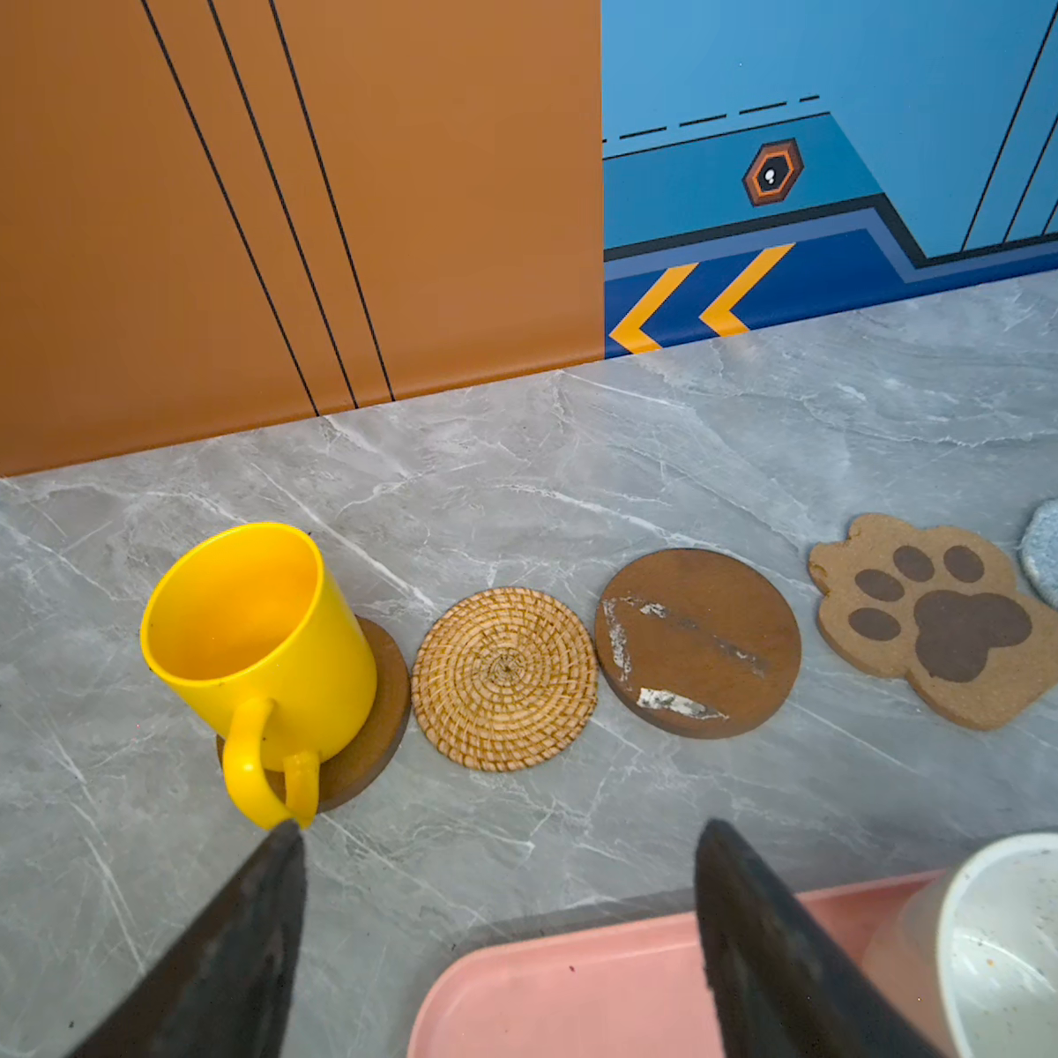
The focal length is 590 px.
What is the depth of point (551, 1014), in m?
0.239
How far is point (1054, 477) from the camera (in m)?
0.377
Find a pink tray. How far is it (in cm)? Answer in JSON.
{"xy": [607, 989], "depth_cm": 24.1}
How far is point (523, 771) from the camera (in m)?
0.305
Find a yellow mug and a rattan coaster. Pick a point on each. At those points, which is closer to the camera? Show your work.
Yellow mug: at (267, 689), depth ≈ 24.4 cm
Rattan coaster: at (502, 677), depth ≈ 33.5 cm
Compare the depths: 24.4 < 33.5
Closer: yellow mug
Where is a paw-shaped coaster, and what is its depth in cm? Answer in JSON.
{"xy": [925, 614], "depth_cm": 32.2}
